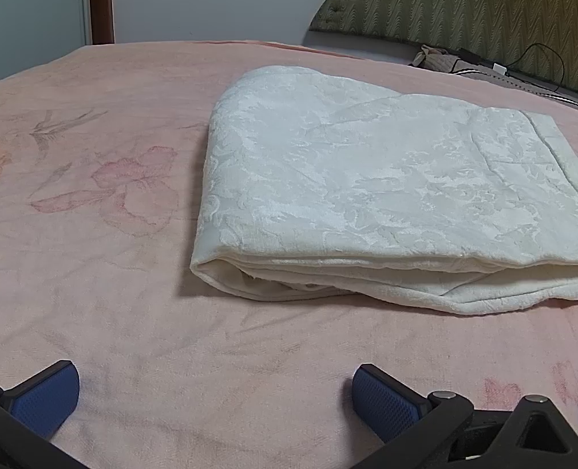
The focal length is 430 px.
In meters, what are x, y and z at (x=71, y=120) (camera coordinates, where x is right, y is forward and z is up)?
(-0.177, 0.314, 0.099)

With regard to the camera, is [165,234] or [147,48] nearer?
[165,234]

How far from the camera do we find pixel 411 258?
0.531 ft

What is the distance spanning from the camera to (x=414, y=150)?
0.265m

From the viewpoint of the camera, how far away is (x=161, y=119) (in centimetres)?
32.5

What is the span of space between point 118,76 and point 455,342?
16.89 inches

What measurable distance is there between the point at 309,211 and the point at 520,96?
0.662m

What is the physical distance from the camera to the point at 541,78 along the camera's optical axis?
1.301 meters

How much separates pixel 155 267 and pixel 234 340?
0.053 metres

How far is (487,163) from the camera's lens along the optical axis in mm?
271

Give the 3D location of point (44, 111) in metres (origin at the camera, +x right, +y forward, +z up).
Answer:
(-0.215, 0.328, 0.117)

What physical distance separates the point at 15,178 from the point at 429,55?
131.2cm

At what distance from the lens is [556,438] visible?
0.240ft

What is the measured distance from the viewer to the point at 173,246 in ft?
0.637

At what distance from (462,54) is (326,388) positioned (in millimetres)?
1424

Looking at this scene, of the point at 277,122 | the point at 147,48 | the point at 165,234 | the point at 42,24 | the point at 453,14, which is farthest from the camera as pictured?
the point at 453,14

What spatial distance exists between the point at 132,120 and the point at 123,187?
11.1 cm

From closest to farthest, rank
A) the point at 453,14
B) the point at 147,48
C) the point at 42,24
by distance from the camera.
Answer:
the point at 147,48 < the point at 42,24 < the point at 453,14

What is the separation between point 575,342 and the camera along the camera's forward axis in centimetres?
17.3

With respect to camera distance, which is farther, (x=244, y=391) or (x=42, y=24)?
(x=42, y=24)

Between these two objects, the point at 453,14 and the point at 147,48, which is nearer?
the point at 147,48

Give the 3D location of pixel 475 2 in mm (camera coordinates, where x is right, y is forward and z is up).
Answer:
(666, 1204, 790)

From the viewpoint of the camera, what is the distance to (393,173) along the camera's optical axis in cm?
23.8
